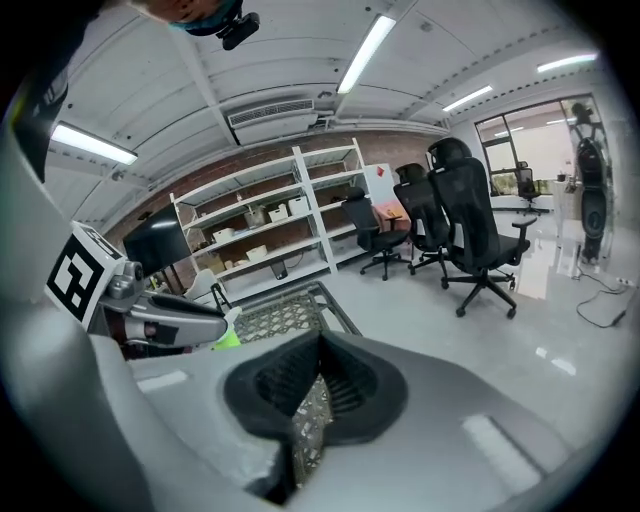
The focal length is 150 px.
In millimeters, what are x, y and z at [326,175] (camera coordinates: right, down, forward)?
(97, -1540, 2748)

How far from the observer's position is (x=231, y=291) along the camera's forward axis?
2.454 m

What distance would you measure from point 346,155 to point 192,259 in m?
3.118

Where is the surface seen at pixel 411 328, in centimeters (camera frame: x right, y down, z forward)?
(65.2, 53.9, 93.5)

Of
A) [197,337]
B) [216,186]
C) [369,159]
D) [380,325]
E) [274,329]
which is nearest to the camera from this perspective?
[197,337]

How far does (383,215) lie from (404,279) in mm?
1045

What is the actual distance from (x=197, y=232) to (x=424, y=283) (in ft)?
11.508

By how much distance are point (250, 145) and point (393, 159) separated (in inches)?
123.00

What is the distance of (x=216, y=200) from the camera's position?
2.330 m

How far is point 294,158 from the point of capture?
6.468 feet

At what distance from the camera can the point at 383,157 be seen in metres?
3.000

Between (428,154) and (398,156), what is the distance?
1112mm

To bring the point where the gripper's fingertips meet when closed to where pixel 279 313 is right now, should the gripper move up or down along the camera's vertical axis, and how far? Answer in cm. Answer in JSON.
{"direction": "down", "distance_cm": 14.2}

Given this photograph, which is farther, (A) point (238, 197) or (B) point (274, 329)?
(A) point (238, 197)

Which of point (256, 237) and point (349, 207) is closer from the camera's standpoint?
point (349, 207)

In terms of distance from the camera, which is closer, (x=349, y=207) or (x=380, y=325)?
(x=380, y=325)

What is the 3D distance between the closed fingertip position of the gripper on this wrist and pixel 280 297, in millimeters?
492

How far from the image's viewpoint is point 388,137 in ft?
9.678

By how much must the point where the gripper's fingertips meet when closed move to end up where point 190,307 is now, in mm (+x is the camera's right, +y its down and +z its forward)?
(-147, 10, 33)

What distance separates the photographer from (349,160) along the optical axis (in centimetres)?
279.9

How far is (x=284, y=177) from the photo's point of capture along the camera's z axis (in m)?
2.568

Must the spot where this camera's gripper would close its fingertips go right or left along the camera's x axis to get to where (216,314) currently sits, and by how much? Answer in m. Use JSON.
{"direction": "left", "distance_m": 0.128}

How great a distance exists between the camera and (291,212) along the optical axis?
219.6 centimetres

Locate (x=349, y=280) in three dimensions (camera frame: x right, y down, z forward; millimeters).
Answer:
(376, 353, 1989)

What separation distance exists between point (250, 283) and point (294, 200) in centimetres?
166.7

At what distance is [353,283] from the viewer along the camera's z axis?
1.879 m

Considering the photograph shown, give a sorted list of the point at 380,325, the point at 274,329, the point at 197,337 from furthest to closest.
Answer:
the point at 380,325
the point at 274,329
the point at 197,337
